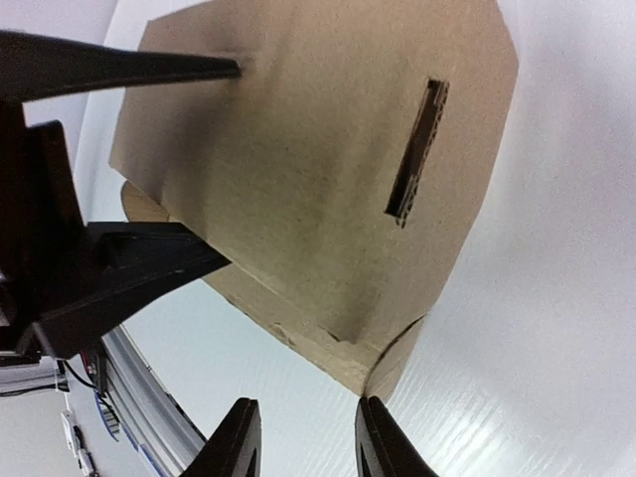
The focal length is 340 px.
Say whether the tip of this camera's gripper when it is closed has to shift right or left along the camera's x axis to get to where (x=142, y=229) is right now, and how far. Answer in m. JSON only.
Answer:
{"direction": "left", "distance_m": 0.065}

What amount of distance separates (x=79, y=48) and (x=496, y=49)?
0.345 feet

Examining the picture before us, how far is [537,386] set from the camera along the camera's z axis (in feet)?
0.295

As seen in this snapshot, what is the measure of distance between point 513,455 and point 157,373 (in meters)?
0.266

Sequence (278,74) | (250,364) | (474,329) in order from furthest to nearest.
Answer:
(250,364) → (474,329) → (278,74)

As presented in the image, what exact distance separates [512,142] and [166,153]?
12.6 cm

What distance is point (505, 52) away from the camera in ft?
0.255

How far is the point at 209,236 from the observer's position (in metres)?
0.105

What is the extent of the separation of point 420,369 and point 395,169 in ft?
0.279

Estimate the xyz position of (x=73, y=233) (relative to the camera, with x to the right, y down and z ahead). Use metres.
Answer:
(-0.098, -0.003, 0.118)

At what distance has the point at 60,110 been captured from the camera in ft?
1.319

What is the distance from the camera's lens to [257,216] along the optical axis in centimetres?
8.9

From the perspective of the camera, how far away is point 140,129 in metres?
0.141

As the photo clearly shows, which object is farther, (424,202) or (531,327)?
(531,327)

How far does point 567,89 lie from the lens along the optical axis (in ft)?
0.268

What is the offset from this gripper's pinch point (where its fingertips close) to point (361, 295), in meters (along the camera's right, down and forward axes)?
(0.011, -0.040, -0.023)

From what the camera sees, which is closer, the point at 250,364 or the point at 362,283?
the point at 362,283

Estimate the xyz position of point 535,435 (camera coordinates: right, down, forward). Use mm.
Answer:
(78, 69, 88)

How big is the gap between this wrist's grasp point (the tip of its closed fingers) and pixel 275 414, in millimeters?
87

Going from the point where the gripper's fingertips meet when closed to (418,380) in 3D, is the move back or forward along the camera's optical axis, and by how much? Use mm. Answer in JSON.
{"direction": "forward", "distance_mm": 24}

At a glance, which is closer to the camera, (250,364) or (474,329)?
(474,329)

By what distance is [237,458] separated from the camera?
0.216ft

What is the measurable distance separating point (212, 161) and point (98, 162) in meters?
0.348

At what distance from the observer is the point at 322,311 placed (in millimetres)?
77

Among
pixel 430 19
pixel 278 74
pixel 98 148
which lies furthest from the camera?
pixel 98 148

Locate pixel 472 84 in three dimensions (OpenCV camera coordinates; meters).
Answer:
(0.037, -0.035, 0.066)

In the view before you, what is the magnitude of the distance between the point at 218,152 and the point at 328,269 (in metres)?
0.053
